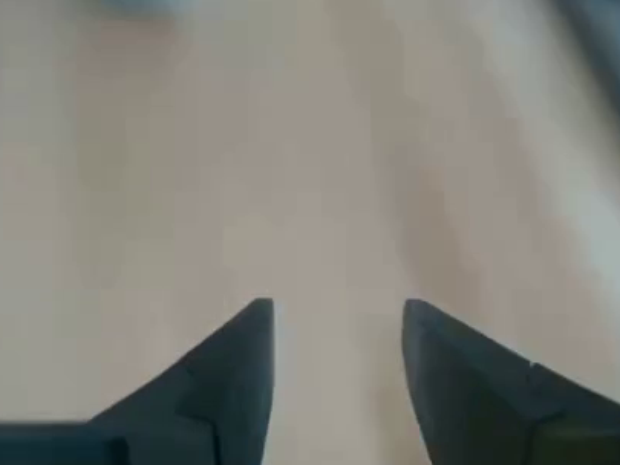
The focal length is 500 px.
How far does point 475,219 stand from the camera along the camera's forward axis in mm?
343

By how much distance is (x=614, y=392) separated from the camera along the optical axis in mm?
316

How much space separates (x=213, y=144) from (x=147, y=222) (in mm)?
67

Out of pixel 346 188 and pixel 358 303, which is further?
pixel 346 188

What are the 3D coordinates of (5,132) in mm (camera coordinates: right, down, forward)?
(-168, -55, 268)

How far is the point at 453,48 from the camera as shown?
41.5 centimetres

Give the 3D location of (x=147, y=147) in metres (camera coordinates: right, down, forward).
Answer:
(-0.096, -0.050, 0.291)

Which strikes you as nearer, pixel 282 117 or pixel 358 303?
pixel 358 303

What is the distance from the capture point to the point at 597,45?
17.84 inches

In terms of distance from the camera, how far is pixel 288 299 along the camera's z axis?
27.6 cm

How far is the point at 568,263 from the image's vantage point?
0.351 meters

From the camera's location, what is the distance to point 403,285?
0.994 feet

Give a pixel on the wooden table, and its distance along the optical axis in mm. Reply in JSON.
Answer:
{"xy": [22, 217], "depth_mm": 250}

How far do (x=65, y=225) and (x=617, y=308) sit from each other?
35.9 cm

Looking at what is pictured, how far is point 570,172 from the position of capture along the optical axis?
0.393 metres

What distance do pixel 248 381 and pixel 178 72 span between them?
0.289 meters

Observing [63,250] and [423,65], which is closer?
[63,250]

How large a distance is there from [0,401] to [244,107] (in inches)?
8.41
